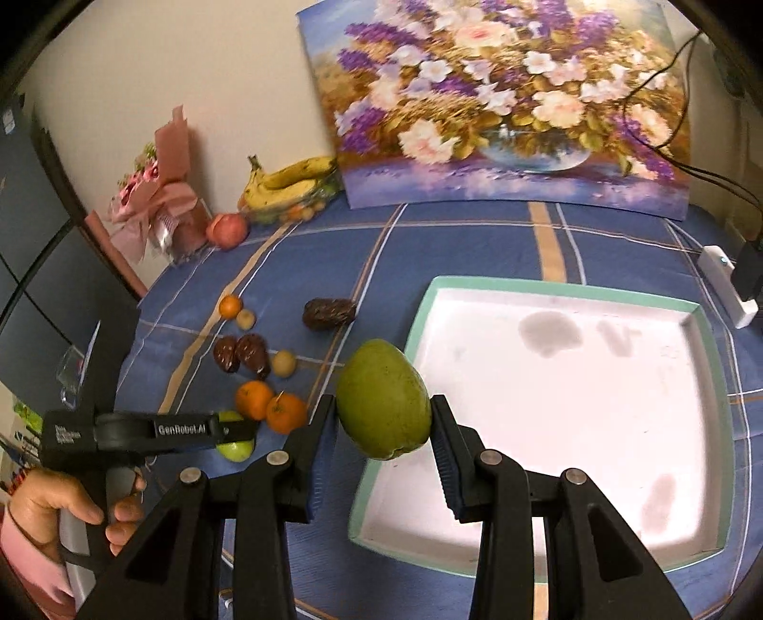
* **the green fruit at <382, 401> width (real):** 35 mm
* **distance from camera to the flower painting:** 311 mm
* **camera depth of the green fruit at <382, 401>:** 102 mm
